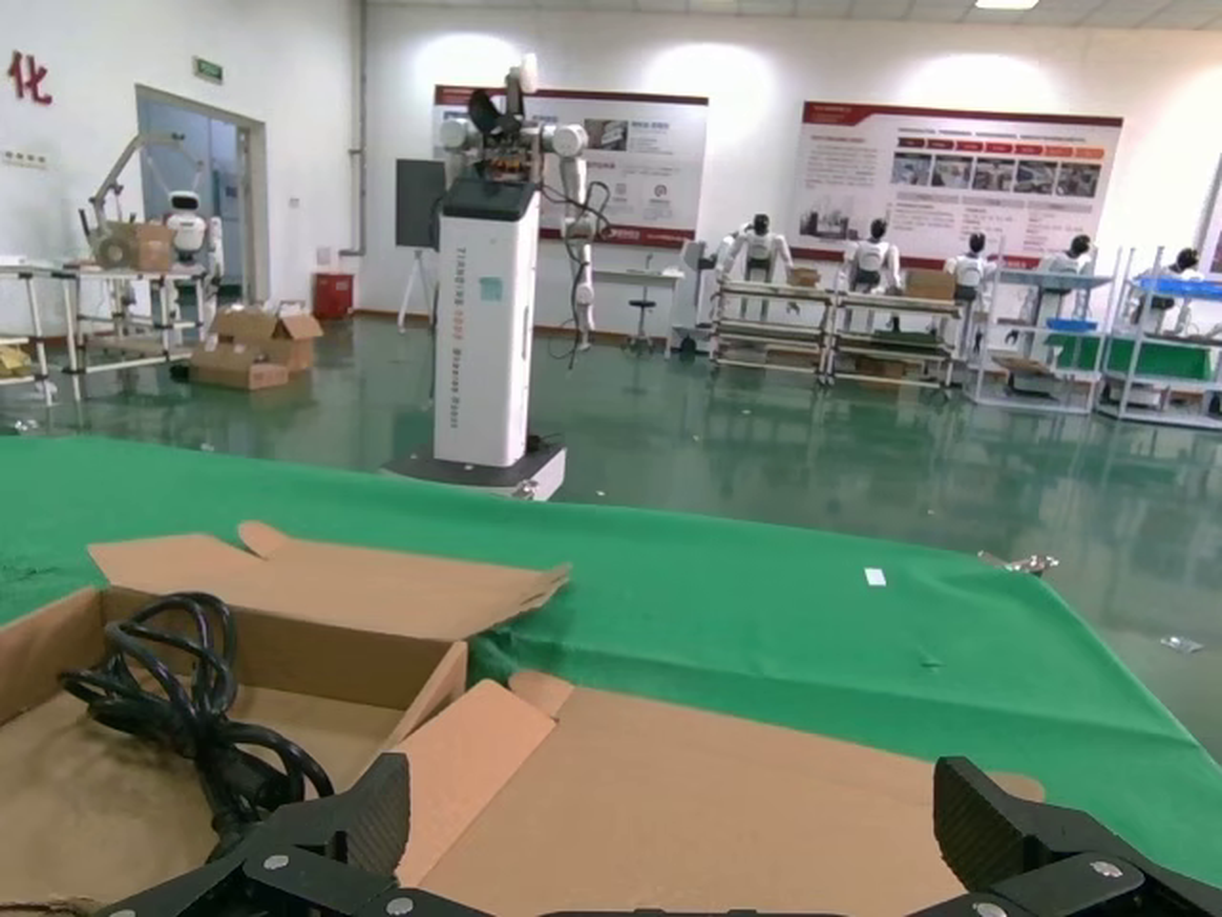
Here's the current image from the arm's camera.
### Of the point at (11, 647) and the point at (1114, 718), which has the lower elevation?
the point at (1114, 718)

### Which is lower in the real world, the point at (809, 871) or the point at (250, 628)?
the point at (809, 871)

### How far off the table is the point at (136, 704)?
3.6 cm

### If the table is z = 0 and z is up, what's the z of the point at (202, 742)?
3.8 cm

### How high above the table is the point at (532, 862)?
2.2 cm

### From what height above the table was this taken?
28.0 cm

